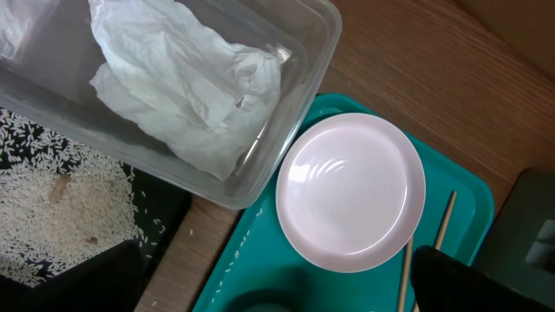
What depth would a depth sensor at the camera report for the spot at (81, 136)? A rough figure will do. 26 cm.
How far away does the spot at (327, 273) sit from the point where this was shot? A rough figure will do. 35 cm.
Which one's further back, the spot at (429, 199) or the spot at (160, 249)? The spot at (429, 199).
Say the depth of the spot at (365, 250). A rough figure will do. 35 cm.
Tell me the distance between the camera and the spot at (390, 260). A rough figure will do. 37 cm.
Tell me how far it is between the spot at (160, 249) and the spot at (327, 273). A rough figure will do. 20 cm.
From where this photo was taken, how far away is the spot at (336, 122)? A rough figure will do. 33 cm.
